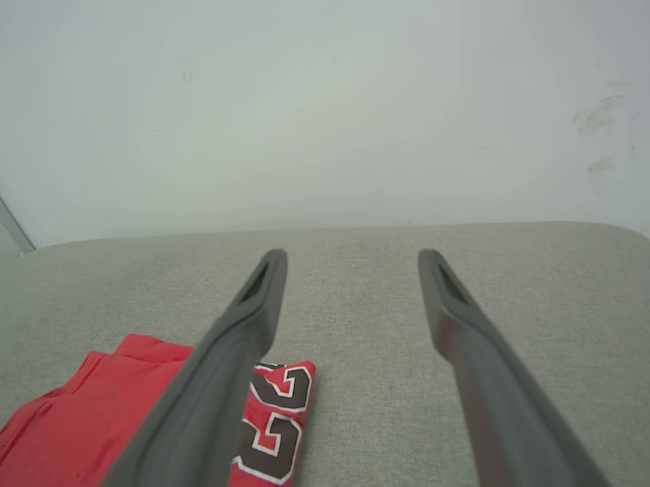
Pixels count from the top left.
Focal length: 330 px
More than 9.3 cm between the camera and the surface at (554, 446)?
no

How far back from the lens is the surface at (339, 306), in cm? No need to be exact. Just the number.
36

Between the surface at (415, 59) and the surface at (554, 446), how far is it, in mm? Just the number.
610

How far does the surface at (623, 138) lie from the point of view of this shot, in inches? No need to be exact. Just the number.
21

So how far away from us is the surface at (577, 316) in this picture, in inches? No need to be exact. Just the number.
12

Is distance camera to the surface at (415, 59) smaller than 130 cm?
yes

